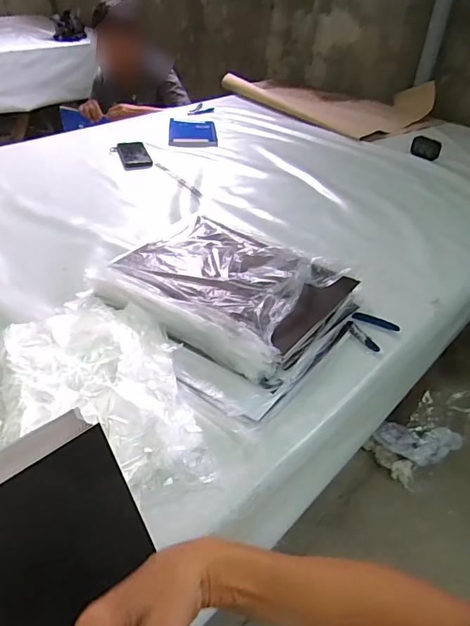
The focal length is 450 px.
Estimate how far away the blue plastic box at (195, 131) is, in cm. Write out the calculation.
Edge pixels: (168, 132), (216, 135)
Real size ≈ 16.1 cm
Apparent size = √((216 - 168)² + (135 - 132)²) = 48 px
Distance = focal length × real size / apparent size = 450 × 16.1 / 48 = 150.9 cm
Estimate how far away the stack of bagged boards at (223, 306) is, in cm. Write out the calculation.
Edge pixels: (117, 257), (274, 408)
Real size ≈ 37.0 cm
Apparent size = √((274 - 117)² + (408 - 257)²) = 218 px
Distance = focal length × real size / apparent size = 450 × 37.0 / 218 = 76.4 cm
